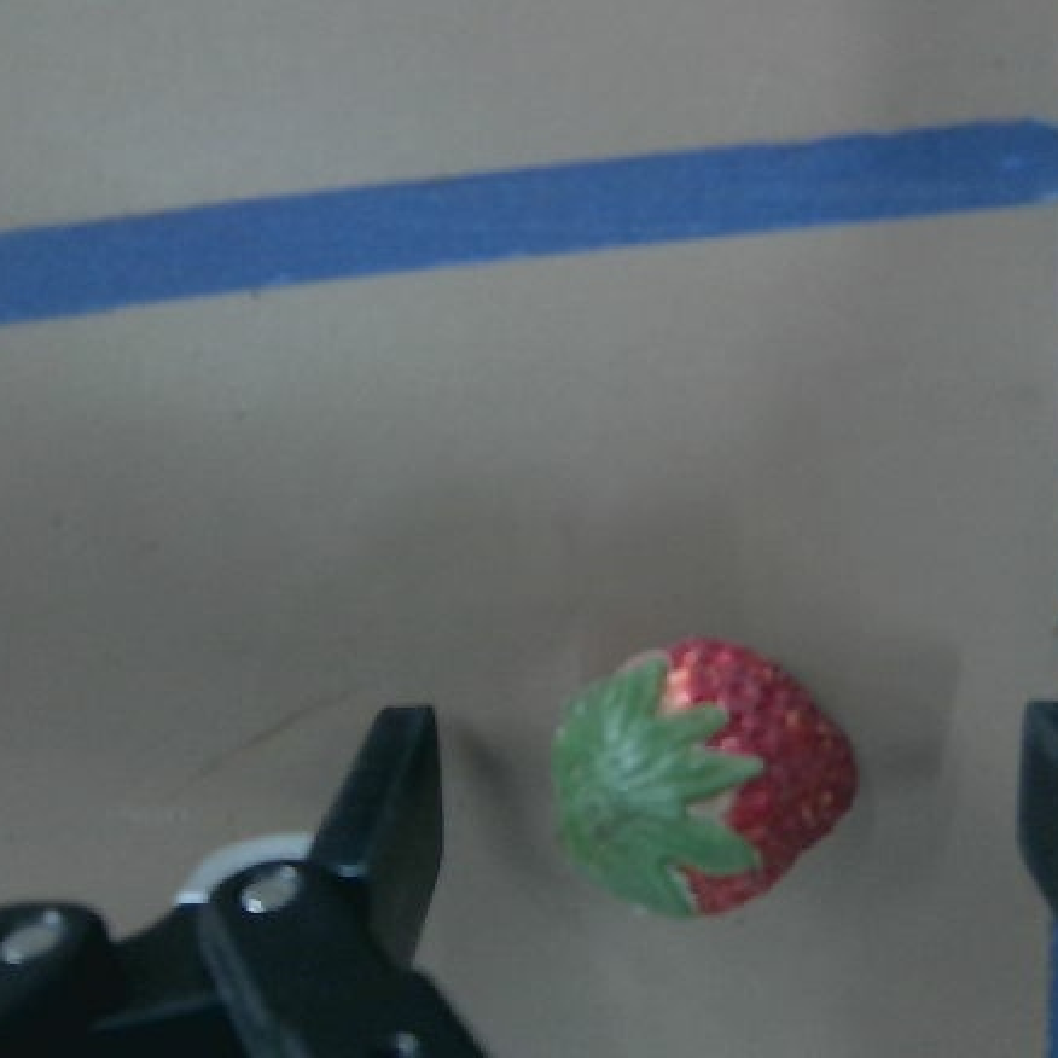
* **the small red green-capped strawberry at pixel [701, 766] - width:** 4 cm
* **the small red green-capped strawberry at pixel [701, 766] range from camera:** 14 cm
